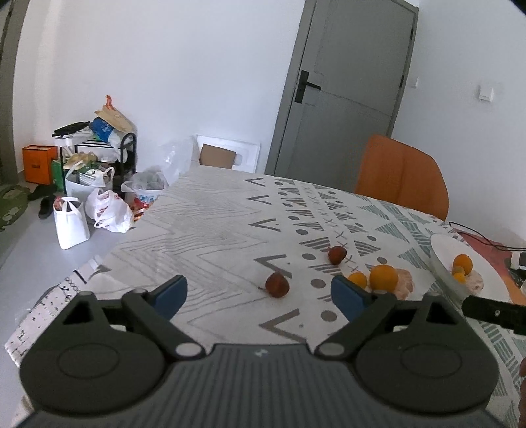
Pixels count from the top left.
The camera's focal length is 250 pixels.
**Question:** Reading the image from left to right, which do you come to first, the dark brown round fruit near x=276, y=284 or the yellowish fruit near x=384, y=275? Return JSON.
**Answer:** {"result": "the dark brown round fruit"}

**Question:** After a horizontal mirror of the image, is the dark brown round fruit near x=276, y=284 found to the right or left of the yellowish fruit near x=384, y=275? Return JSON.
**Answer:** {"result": "right"}

